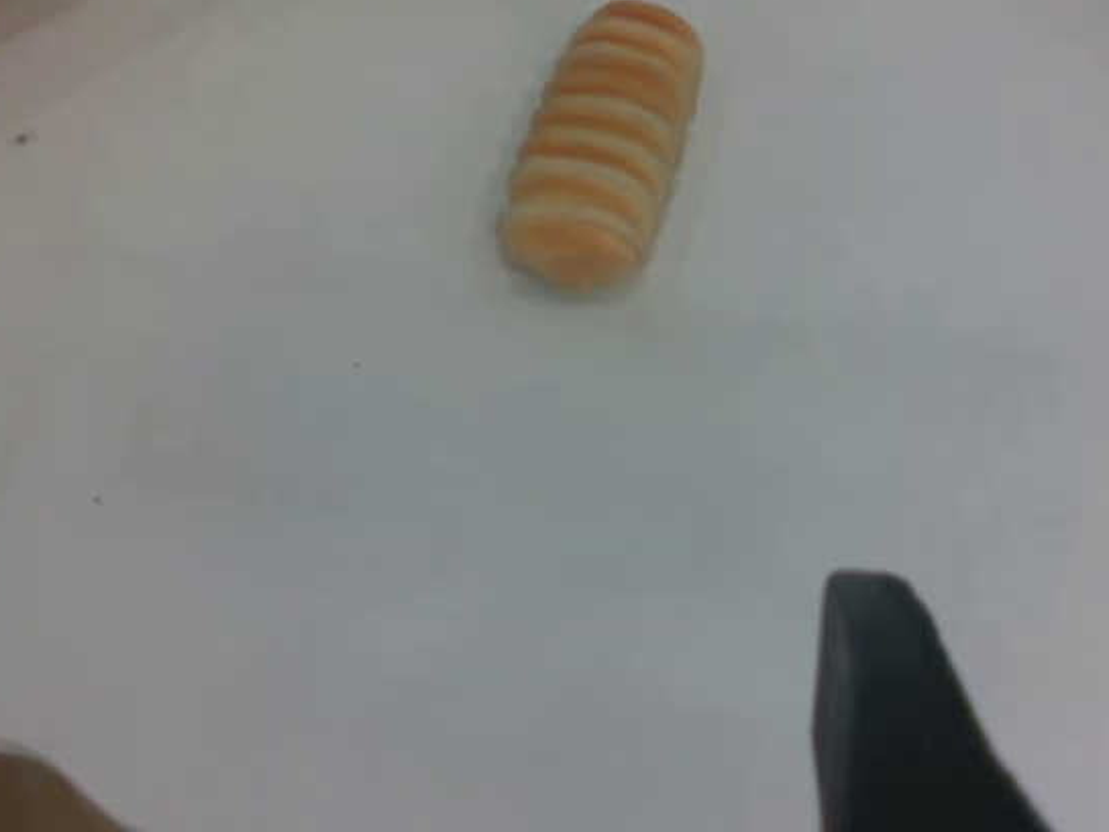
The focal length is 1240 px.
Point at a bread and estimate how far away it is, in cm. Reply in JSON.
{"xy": [604, 147], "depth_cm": 49.7}
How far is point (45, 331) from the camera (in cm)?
47.9
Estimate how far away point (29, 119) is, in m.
0.53
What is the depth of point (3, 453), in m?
0.45
